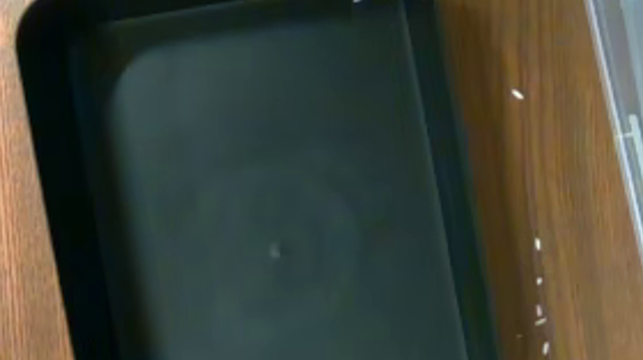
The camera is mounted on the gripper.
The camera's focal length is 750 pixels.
| measured depth of pixel (111, 221) | 15.0 inches |
| range to pixel (76, 184) | 14.9 inches |
| pixel (189, 28) distance from viewpoint | 14.9 inches |
| point-to-point distance pixel (267, 351)–pixel (513, 124) | 6.7 inches |
| pixel (111, 152) depth value | 15.0 inches |
